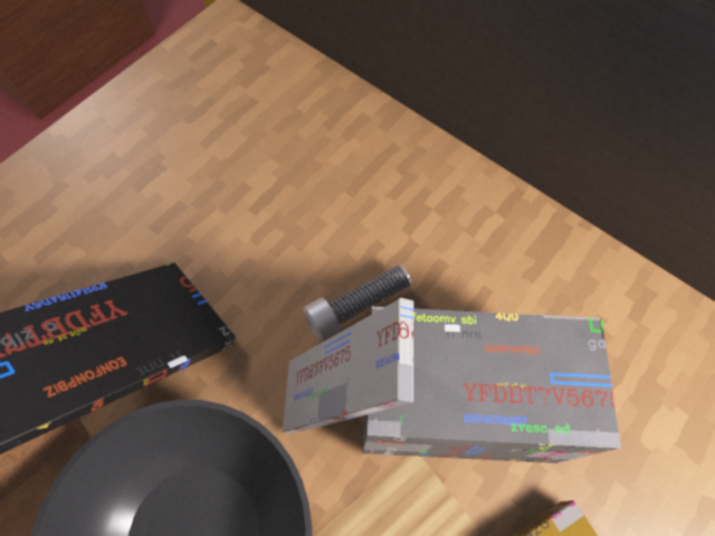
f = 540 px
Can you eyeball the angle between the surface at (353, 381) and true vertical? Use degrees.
27
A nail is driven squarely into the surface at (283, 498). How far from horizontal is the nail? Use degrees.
36
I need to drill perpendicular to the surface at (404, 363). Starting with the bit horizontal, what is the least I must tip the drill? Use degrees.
65
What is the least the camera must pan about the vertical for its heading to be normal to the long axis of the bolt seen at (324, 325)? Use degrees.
31
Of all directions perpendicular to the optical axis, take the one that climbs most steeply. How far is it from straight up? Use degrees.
66
